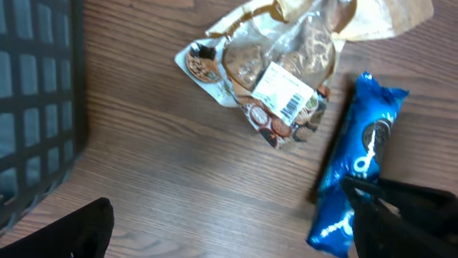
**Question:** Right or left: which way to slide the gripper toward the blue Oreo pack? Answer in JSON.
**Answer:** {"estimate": "right"}

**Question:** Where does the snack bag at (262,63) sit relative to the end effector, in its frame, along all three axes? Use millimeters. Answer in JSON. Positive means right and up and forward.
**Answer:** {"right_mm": 29, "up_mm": 34, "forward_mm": 139}

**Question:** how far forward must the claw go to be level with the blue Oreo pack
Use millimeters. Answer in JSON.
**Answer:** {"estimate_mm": 127}

